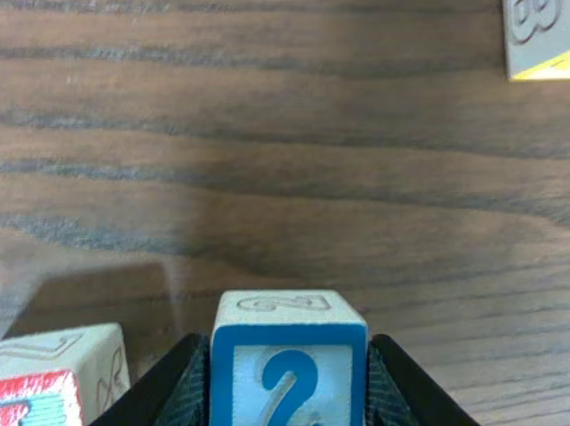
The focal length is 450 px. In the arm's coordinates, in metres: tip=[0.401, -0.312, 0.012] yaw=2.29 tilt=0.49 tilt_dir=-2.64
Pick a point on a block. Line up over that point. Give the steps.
Block: pixel (290, 333)
Where the gripper would land: (279, 359)
Error right in the image ≈ 0.001 m
Error up in the image ≈ 0.009 m
Image right, in the arm's axes = (cos(yaw), sin(yaw)) = (cos(2.29), sin(2.29)) = (-0.659, 0.752)
Image up, in the arm's axes = (-sin(yaw), cos(yaw)) = (-0.752, -0.659)
Move = error right × image right + error up × image up = 0.001 × (-0.659, 0.752) + 0.009 × (-0.752, -0.659) = (-0.007, -0.005) m
Goal = tip + move = (0.401, -0.312) + (-0.007, -0.005) = (0.394, -0.317) m
Distance to move = √((-0.007)² + (-0.005)²) = 0.009 m
Already lined up (within 0.02 m)? 0.009 < 0.02, so yes
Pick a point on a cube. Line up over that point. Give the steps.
Cube: pixel (11, 401)
Where the gripper would land: (279, 359)
Error right in the image ≈ -0.049 m
Error up in the image ≈ -0.003 m
Image right, in the arm's axes = (cos(yaw), sin(yaw)) = (cos(2.29), sin(2.29)) = (-0.659, 0.752)
Image up, in the arm's axes = (-sin(yaw), cos(yaw)) = (-0.752, -0.659)
Move = error right × image right + error up × image up = -0.049 × (-0.659, 0.752) + (-0.003) × (-0.752, -0.659) = (0.035, -0.035) m
Goal = tip + move = (0.401, -0.312) + (0.035, -0.035) = (0.436, -0.347) m
Distance to move = √(0.035² + (-0.035)²) = 0.049 m
Already lined up (within 0.02 m)? 0.049 ≥ 0.02, so no
